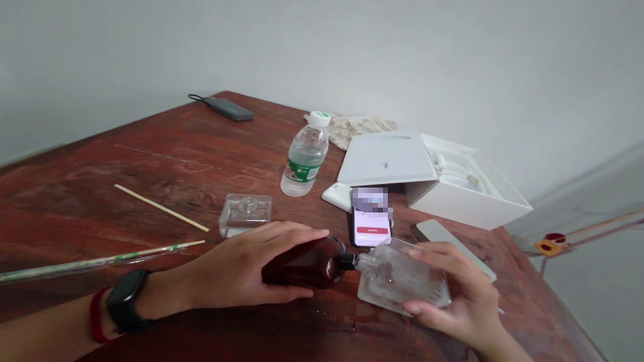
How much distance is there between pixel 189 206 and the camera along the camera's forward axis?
0.378m

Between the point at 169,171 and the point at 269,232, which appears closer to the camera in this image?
the point at 269,232

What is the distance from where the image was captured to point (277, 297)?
231 mm

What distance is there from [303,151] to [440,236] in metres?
0.352

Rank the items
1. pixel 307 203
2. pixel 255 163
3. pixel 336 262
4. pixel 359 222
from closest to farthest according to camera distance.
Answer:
pixel 336 262 < pixel 359 222 < pixel 307 203 < pixel 255 163

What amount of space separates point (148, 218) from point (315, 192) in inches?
11.11

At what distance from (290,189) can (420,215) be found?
0.305m

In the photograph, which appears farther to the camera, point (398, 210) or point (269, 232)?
point (398, 210)

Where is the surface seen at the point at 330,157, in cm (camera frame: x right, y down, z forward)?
(2.7, -9.0, 60.8)

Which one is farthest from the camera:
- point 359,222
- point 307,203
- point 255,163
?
point 255,163

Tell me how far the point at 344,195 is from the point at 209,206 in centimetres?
24.8

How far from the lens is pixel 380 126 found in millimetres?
793

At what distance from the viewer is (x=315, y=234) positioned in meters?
0.250

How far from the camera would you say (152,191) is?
38.5 cm

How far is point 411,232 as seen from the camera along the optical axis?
1.452ft

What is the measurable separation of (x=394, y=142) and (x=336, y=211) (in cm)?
32.5

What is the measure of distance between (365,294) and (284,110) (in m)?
0.797

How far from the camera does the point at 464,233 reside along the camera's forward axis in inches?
18.79

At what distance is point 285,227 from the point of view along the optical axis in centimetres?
26.0

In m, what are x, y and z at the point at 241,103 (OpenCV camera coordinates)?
(-0.283, -0.367, 0.776)

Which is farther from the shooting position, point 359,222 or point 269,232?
point 359,222

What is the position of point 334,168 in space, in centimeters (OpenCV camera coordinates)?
(3.3, -4.4, 55.6)

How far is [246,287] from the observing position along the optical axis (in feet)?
0.722
